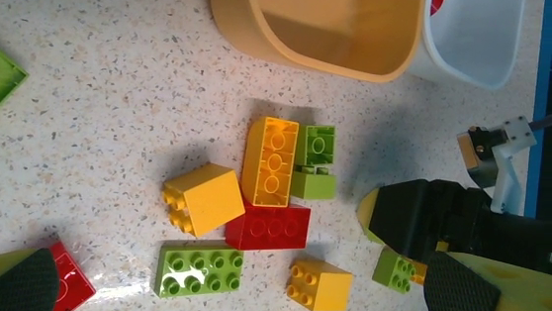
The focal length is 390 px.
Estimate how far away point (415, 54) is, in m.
0.32
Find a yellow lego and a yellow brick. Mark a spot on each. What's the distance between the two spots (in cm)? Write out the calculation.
Yellow lego: at (203, 198), depth ≈ 23.9 cm
Yellow brick: at (320, 285), depth ≈ 30.0 cm
Difference across the image ≈ 11.7 cm
Depth difference = 30.0 - 23.9 = 6.1 cm
Distance = √(difference across the image² + depth difference²) = √(11.7² + 6.1²) = 13.2 cm
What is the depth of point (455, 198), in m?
0.28
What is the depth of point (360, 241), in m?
0.37
